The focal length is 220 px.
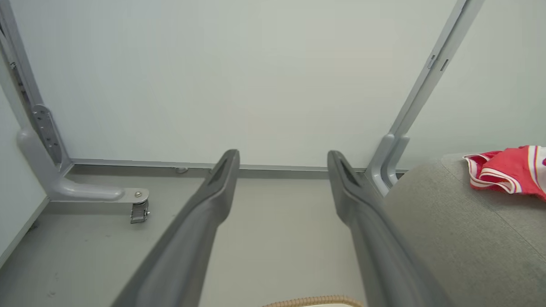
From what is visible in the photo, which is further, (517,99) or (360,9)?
(517,99)

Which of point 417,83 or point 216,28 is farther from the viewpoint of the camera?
point 417,83

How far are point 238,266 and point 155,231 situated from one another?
0.25m

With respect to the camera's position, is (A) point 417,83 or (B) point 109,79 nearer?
(B) point 109,79

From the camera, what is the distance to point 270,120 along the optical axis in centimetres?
65.5

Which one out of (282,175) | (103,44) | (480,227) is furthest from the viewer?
(282,175)

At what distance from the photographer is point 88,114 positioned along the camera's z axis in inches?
22.06

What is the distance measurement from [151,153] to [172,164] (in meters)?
0.07

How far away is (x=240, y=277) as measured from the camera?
52.7cm

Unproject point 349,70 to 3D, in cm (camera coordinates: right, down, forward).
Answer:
(21.0, -22.9, 60.2)

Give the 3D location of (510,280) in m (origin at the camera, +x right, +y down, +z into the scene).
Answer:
(0.370, 0.197, 0.301)

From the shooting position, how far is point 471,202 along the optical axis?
386 mm

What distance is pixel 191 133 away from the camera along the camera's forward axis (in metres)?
0.64

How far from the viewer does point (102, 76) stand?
1.688 feet

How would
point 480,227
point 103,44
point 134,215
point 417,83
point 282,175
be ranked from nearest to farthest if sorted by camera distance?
point 480,227
point 103,44
point 134,215
point 417,83
point 282,175

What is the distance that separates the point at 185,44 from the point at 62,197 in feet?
1.56

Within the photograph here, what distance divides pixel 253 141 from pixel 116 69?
38.6 cm

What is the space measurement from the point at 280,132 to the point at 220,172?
23.29 inches

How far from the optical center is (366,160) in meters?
0.82

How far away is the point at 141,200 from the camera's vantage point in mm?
571

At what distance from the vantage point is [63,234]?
0.53 meters

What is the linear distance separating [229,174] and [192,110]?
55.3 cm

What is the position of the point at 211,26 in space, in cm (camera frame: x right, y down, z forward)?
(-13.7, -28.3, 49.3)
